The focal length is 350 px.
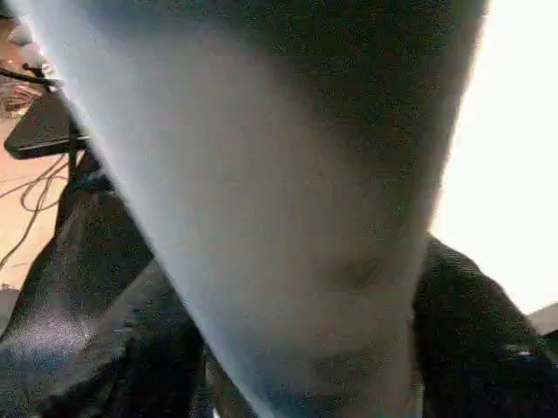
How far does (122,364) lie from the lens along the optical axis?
59mm

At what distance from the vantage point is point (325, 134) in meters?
0.043

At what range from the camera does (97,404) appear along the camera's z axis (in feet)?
0.181

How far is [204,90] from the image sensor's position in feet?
0.137

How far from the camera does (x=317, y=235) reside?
0.171 feet

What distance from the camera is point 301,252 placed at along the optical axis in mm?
54

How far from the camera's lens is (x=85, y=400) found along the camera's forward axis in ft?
0.179

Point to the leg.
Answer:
(262,219)
